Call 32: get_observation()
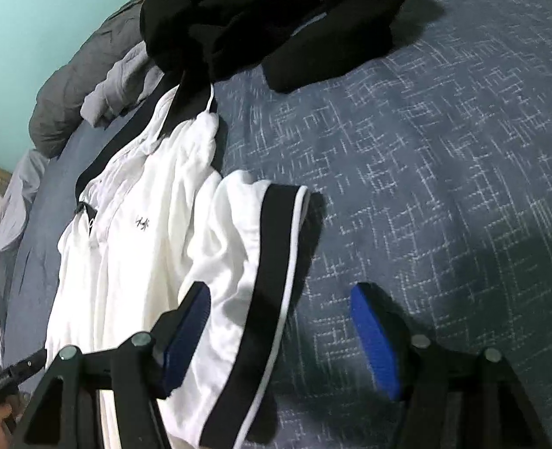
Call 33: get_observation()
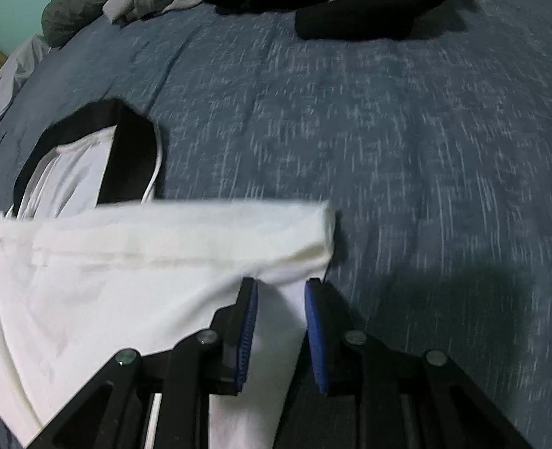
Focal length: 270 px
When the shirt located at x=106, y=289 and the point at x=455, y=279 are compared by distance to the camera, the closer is the point at x=455, y=279.
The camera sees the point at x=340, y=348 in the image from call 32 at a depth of 0.101 metres.
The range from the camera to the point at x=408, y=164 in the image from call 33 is 0.129 metres.
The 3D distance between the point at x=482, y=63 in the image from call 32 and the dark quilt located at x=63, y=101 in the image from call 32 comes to 1.061 metres.
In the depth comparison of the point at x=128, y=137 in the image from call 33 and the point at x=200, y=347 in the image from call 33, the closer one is the point at x=200, y=347 in the image from call 33.
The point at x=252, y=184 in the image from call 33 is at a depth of 0.150 metres.
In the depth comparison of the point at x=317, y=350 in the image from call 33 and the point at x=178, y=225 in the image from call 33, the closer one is the point at x=317, y=350 in the image from call 33.
